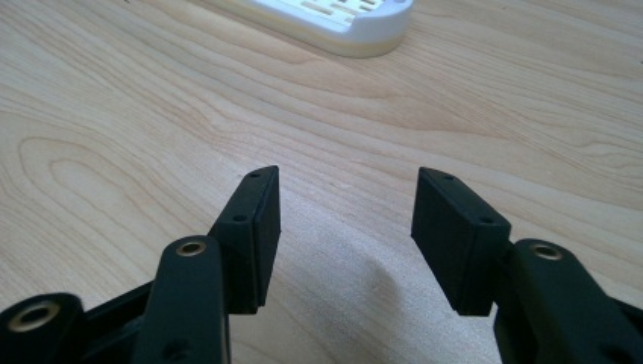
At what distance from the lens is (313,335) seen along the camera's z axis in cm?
10.9

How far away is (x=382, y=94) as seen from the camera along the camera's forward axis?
0.18 m

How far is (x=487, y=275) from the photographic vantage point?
7.3 cm

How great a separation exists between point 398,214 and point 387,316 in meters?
0.04

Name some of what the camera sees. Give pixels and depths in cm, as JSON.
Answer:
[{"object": "white rack", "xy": [334, 20], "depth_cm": 19.3}]

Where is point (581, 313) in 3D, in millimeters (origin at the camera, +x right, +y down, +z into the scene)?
(40, 20, 51)

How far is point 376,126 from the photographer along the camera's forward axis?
0.540ft

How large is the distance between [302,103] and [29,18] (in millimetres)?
183

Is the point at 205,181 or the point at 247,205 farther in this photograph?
the point at 205,181

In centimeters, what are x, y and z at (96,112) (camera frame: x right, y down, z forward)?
(-11.1, -3.4, 16.1)

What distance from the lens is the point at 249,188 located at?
0.286 feet

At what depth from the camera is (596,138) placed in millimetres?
167

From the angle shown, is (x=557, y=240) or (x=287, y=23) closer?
(x=557, y=240)

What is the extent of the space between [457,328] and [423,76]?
0.442 feet

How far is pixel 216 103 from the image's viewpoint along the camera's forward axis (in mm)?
168

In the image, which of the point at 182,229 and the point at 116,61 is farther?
the point at 116,61

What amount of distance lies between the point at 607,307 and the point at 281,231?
97mm

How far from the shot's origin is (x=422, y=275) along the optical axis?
0.12 m
